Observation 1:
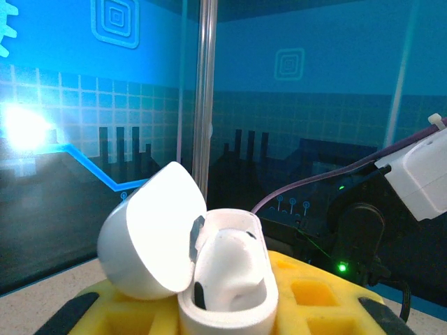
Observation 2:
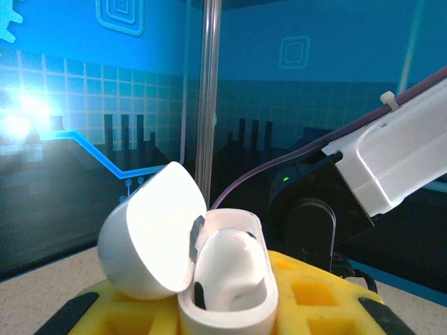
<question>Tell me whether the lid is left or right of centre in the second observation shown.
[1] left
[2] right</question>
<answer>[1]</answer>
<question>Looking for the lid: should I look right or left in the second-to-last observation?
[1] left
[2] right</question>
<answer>[1]</answer>
